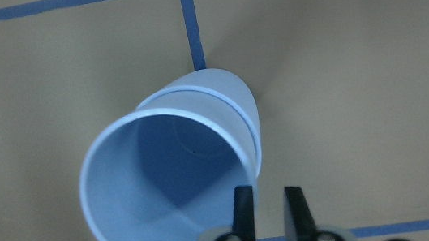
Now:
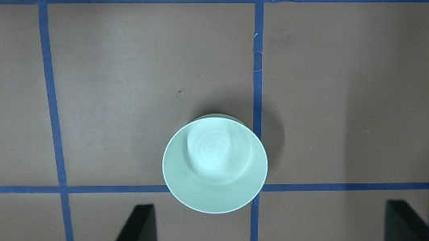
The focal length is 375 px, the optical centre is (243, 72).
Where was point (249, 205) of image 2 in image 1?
out of view
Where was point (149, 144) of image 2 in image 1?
out of view
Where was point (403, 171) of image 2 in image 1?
out of view
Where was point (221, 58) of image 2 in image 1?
out of view
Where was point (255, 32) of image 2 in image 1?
out of view
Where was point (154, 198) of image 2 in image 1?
out of view
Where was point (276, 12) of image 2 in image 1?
out of view
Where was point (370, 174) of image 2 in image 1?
out of view
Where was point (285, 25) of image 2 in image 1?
out of view
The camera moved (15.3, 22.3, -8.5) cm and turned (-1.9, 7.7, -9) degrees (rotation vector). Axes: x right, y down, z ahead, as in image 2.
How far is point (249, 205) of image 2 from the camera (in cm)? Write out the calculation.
Same point in image 1: out of view, so can't triangulate
Depth by eye ≈ 48.9 cm
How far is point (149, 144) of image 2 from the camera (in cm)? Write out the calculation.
Same point in image 1: out of view, so can't triangulate
Depth by eye ≈ 46.7 cm
